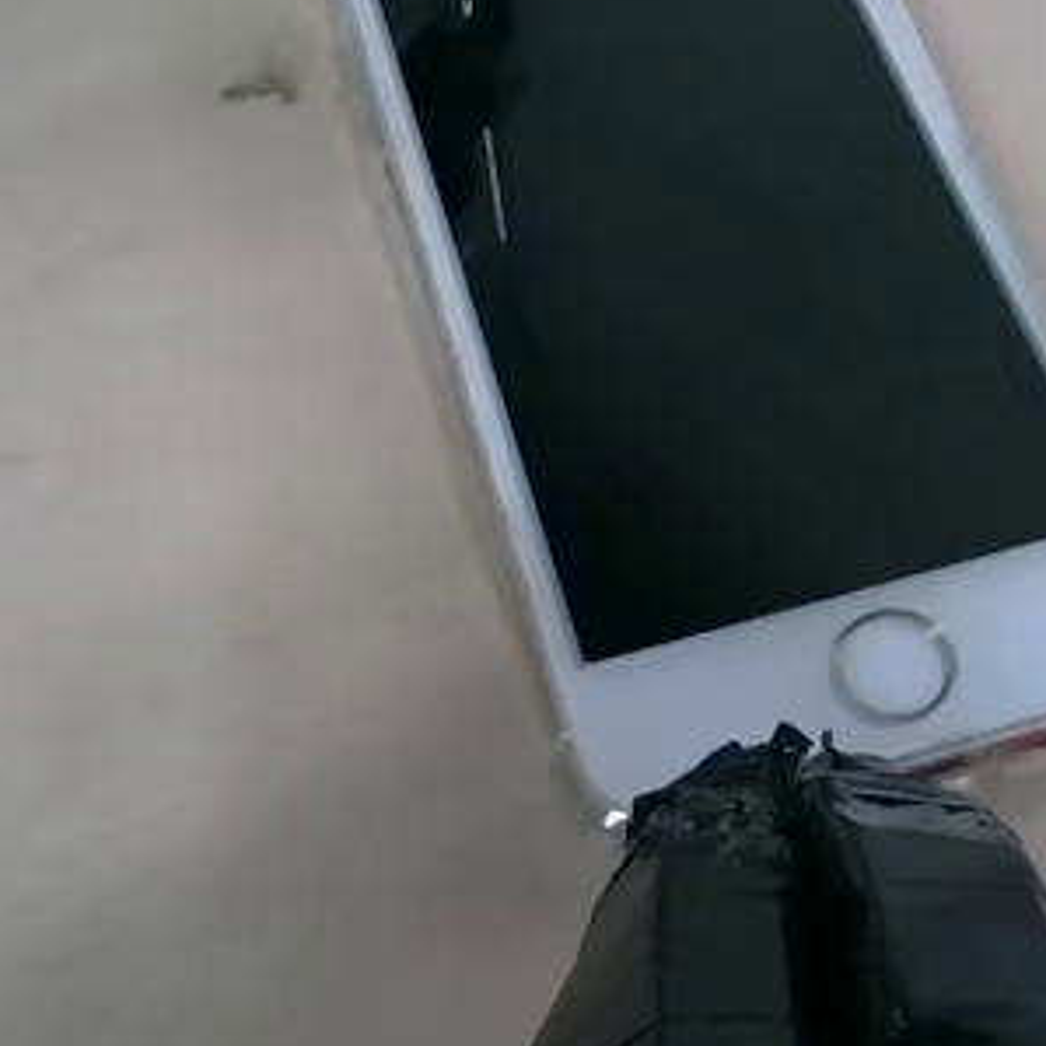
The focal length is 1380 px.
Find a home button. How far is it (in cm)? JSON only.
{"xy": [890, 655], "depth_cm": 12.2}
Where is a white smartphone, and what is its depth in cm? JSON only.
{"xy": [813, 488], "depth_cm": 12.6}
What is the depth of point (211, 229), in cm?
13.9
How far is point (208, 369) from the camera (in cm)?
13.4
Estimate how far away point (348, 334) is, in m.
0.14
